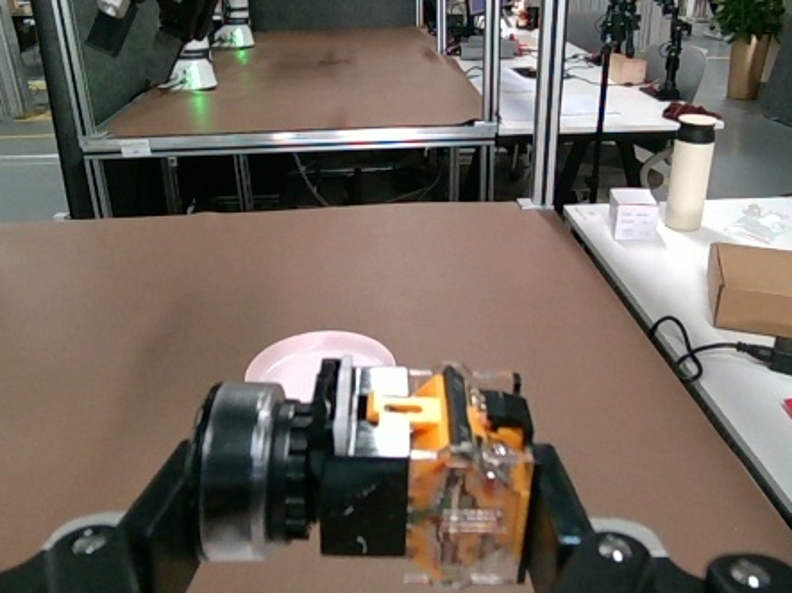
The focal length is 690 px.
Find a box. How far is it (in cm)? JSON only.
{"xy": [631, 202], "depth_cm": 128.3}
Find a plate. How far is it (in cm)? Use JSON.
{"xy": [290, 363], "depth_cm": 88.7}
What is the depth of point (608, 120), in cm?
218.9
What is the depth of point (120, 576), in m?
0.105
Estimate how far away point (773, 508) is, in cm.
67.1
